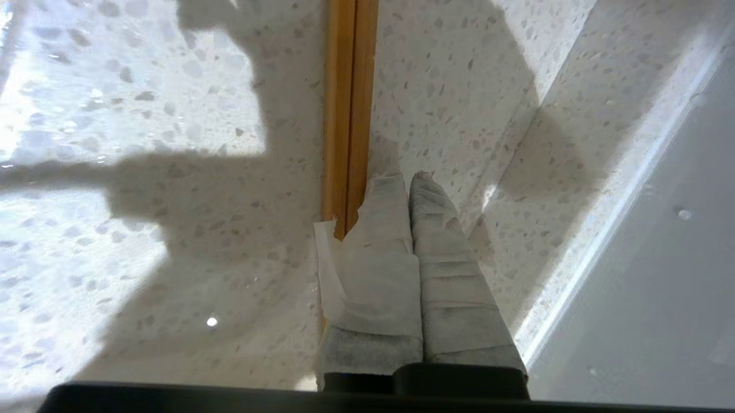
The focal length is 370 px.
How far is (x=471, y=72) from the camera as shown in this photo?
13.7cm

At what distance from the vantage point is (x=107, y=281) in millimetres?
102

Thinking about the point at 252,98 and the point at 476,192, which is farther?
the point at 476,192

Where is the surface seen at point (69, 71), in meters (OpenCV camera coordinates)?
(-0.067, -0.030, 0.082)

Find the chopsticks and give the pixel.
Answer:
[349,103]

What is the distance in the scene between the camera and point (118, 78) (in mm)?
87

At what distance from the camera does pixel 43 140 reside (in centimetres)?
8.4

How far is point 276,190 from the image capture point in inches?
4.63

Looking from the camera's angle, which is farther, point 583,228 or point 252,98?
point 583,228

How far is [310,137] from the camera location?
4.59 inches

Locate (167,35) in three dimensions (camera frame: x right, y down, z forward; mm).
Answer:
(-49, -41, 89)

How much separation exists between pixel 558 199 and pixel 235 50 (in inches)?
5.03

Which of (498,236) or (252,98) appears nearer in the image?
(252,98)

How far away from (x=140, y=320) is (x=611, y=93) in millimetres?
181

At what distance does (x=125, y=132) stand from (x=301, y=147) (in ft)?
0.153

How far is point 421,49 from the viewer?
123mm

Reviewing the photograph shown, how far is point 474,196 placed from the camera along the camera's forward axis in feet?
0.529
